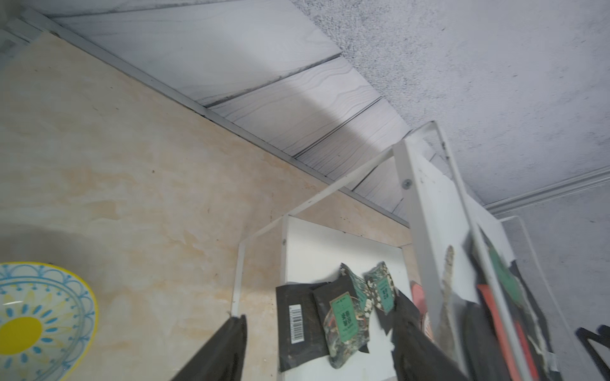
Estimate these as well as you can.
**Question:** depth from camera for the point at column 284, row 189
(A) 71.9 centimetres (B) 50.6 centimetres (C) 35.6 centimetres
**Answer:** B

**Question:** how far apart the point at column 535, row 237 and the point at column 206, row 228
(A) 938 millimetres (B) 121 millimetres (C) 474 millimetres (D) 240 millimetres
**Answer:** A

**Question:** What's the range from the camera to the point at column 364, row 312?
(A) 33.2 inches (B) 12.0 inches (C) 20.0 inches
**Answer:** B

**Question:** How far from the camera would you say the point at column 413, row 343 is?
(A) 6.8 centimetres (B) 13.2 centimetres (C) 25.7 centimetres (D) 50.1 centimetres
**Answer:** A

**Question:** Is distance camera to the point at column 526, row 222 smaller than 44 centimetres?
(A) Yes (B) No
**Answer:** B

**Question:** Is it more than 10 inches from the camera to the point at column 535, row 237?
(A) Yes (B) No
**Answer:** A

